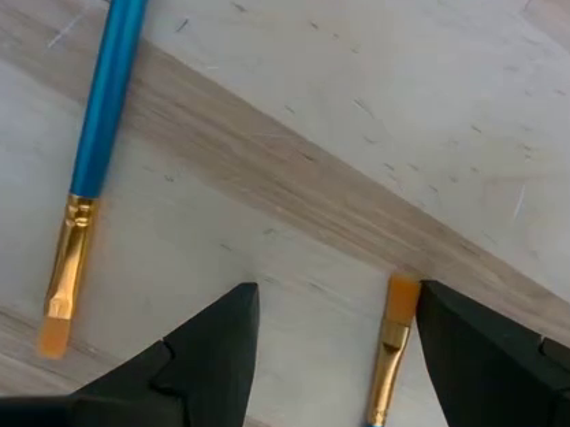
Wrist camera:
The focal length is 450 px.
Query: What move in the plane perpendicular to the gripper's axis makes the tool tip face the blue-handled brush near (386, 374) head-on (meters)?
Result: Right 0.010 metres; down 0.018 metres.
